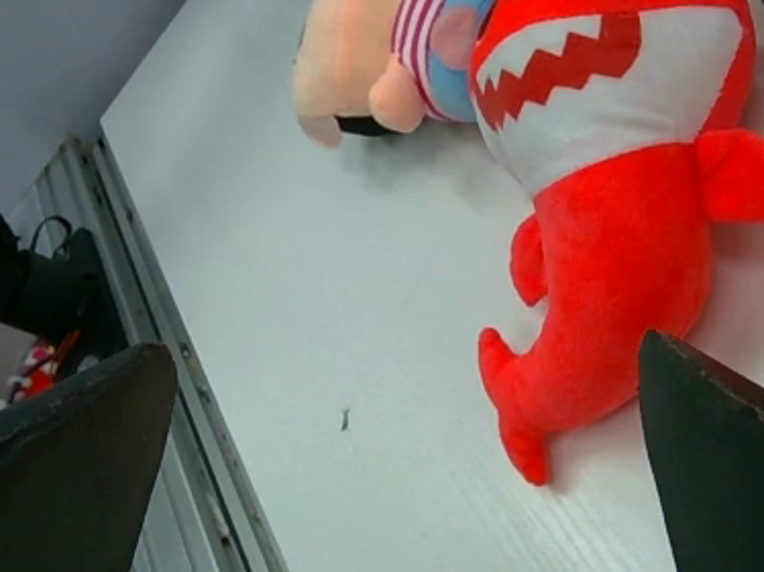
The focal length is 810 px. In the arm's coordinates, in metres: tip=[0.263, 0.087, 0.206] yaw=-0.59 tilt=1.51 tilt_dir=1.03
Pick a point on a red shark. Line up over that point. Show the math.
Red shark: pixel (612, 72)
Spot straight below the gripper: (747, 560)
Gap right in the image ≈ 0.018 m (as if seen from straight overhead; perspective puts the point's pixel left of the landing spot)
Gap up in the image ≈ 0.143 m
Image right, in the arm's axes = (cos(yaw), sin(yaw)) = (cos(-0.59), sin(-0.59)) = (0.831, -0.556)
Image up, in the arm's axes = (-sin(yaw), cos(yaw)) = (0.556, 0.831)
Move = gap right × image right + gap up × image up = 0.018 × (0.831, -0.556) + 0.143 × (0.556, 0.831) = (0.094, 0.109) m
Target = tip + move = (0.263, 0.087) + (0.094, 0.109) = (0.357, 0.196) m
Distance to move = √(0.094² + 0.109²) = 0.144 m
Lined up before moving (within 0.02 m)? 0.144 ≥ 0.02, so no
